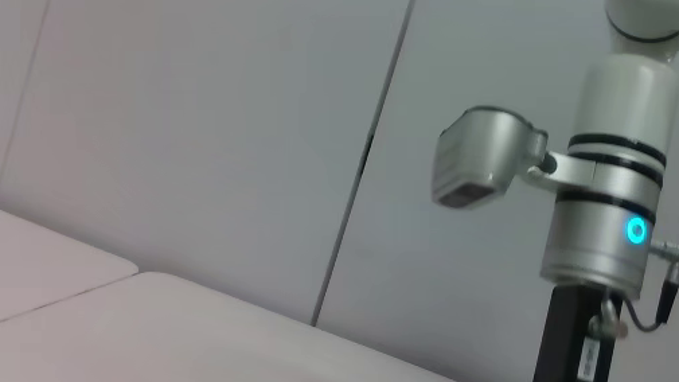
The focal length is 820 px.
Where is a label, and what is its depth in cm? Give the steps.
Position in the image: (592, 345)
Edges: (585, 381), (592, 339)
Span in the image = √((592 − 585)² + (381 − 339)²) = 43 px
True span ≈ 2.5 cm
Distance from the camera = focal length × true span / span in the image = 820 × 2.5 / 43 = 47.7 cm
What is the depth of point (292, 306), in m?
0.849
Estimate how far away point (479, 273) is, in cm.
81.3
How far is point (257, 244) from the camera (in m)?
0.856
